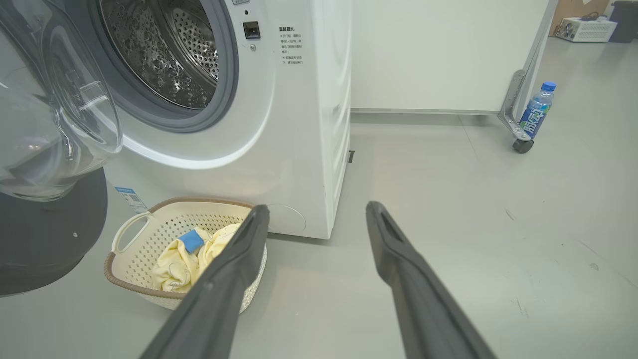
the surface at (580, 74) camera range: 133.0 cm
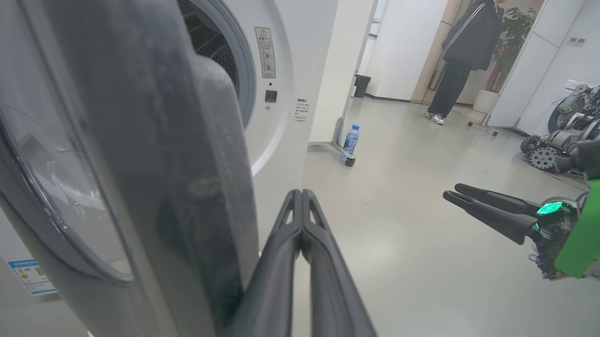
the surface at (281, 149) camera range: 46.4 cm
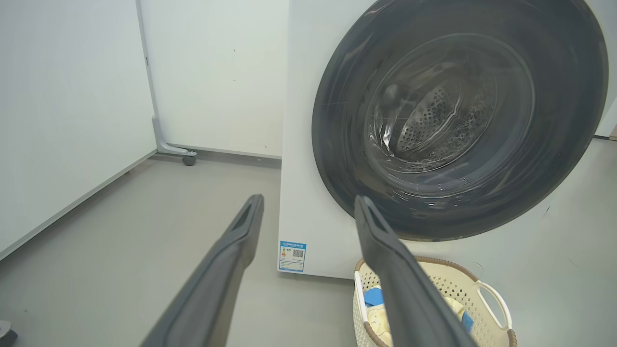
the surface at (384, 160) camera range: 49.1 cm
